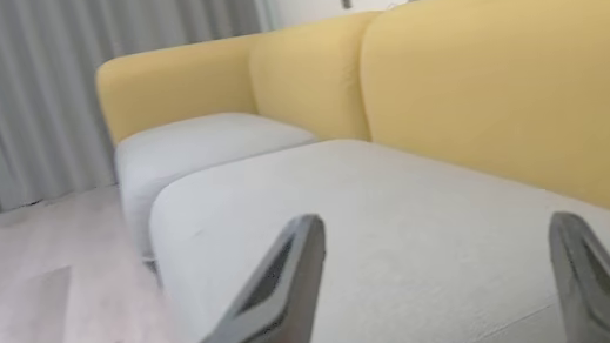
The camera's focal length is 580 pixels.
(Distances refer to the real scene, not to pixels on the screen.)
How far apart, point to point, are pixel column 289, row 135 and pixel column 0, row 153?
2.08 m
Range to pixel column 187, row 289?
0.83 m
From the camera, how far is pixel column 289, row 135?
1.82 m
From where this photo was taken, how far away is pixel column 261, row 73?
2.47 m
Hey, which is nearer the camera, pixel column 541, row 133 or pixel column 0, row 153?
pixel column 541, row 133
Does pixel column 27, row 224 fall at a range of less than 5 m from the camera?
yes
From pixel column 99, row 223, how far is pixel column 27, row 224?
0.49 m
